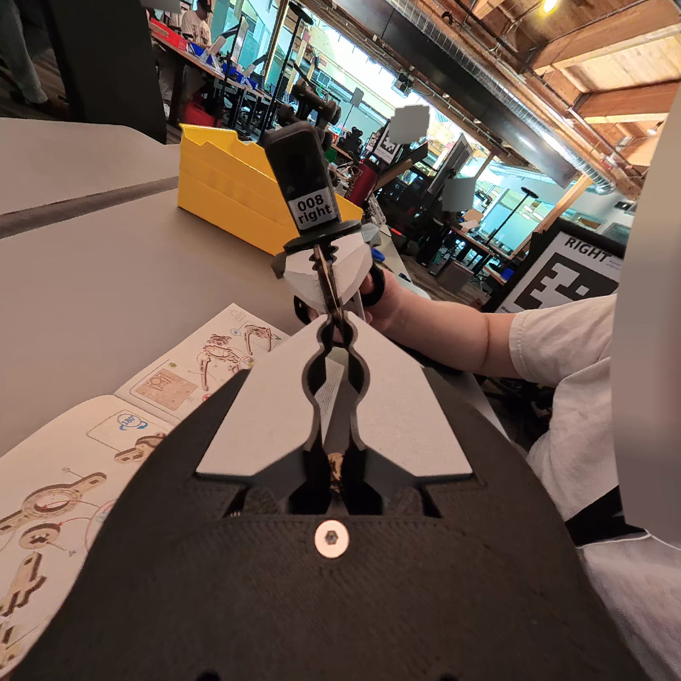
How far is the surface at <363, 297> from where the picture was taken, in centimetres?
approx. 24.4cm
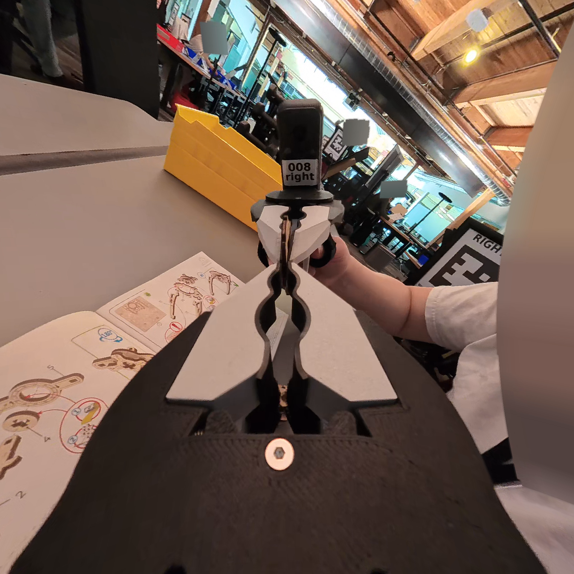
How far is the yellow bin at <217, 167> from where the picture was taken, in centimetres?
approx. 41.0cm
